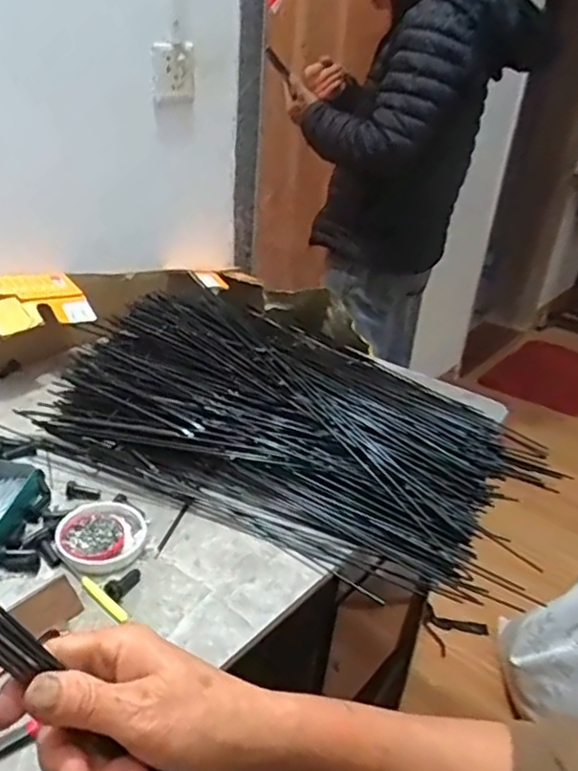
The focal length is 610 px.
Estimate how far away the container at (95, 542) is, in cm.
62.2
